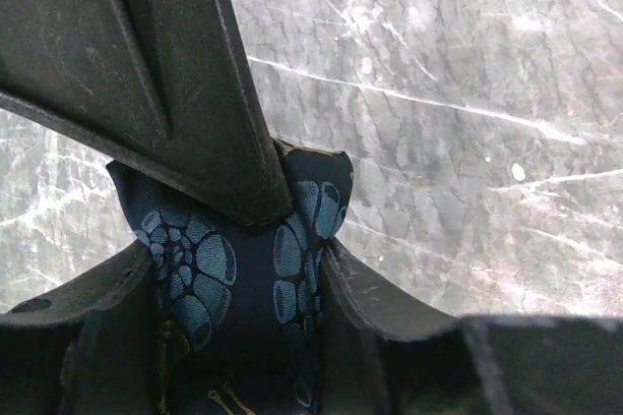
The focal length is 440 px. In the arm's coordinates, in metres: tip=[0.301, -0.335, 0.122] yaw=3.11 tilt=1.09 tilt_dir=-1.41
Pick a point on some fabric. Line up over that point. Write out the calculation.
Fabric: at (239, 293)
Where the gripper would land: (321, 238)
Error right in the picture ~ 0.012 m, after correcting for the viewing angle (in raw pixels, the point is left of the landing spot)
Error up in the picture ~ -0.018 m
Picture right, in the arm's axes = (cos(yaw), sin(yaw)) = (cos(3.11), sin(3.11)) = (-1.000, 0.032)
Picture up, in the arm's axes = (-sin(yaw), cos(yaw)) = (-0.032, -1.000)
Move = error right * picture right + error up * picture up = 0.012 * (-1.000, 0.032) + (-0.018) * (-0.032, -1.000) = (-0.011, 0.018) m
Goal = tip + move = (0.301, -0.335) + (-0.011, 0.018) = (0.290, -0.317) m
Length of the move = sqrt((-0.011)**2 + 0.018**2) = 0.021 m
Lined up to begin with (within 0.02 m)? 0.021 >= 0.02, so no
